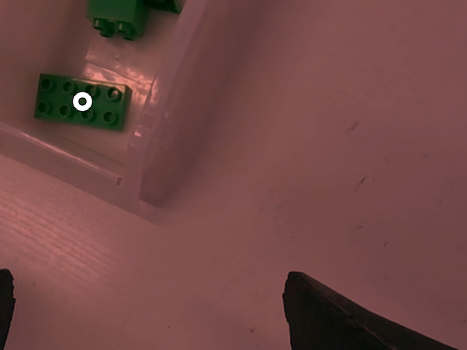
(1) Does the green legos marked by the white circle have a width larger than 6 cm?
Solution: no
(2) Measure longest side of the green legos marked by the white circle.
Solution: about 6.5 cm
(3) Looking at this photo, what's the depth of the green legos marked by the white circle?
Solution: about 32.6 cm
